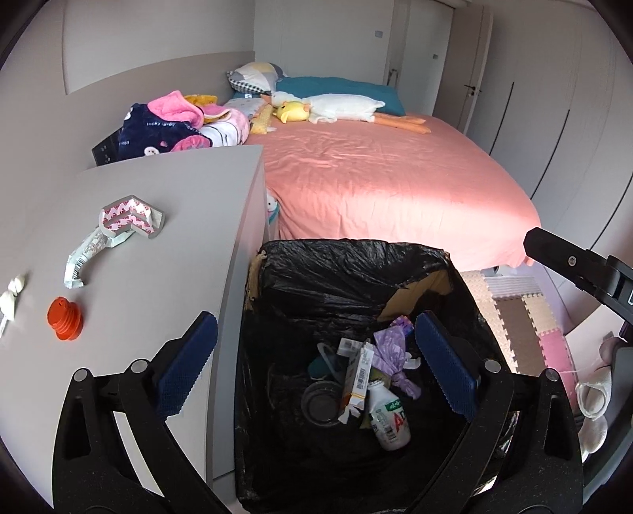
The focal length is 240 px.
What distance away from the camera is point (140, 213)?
223 mm

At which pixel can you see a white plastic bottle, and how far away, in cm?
[390,415], 33.6 cm

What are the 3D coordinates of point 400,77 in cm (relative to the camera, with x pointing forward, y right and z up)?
(311.4, 135.8, 286.5)

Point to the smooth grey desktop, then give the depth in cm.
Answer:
[166, 277], 20.6 cm

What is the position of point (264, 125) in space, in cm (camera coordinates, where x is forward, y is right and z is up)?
(119.4, -29.2, 68.8)

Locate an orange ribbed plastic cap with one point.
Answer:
[64, 318]

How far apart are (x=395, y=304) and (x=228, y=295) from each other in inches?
14.05

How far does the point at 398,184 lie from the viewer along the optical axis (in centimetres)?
91.9

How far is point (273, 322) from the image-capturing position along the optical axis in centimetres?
35.1

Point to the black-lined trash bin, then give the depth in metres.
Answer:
[348, 273], 0.391 metres

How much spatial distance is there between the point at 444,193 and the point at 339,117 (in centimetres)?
89.6

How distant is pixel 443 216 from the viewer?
0.91m

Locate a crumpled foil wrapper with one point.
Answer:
(85, 255)

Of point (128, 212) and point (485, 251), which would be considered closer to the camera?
point (128, 212)

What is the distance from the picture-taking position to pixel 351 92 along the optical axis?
1505 millimetres

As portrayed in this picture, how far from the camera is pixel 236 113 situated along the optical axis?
2.876 ft

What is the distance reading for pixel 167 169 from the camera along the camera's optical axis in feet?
1.15

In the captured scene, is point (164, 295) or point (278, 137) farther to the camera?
point (278, 137)

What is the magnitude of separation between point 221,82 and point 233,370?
5.732 ft

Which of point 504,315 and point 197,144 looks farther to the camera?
point 504,315

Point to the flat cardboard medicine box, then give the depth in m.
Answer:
(356, 380), 0.332 m

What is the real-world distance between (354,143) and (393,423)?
1.19 metres

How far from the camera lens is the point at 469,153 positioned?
50.65 inches
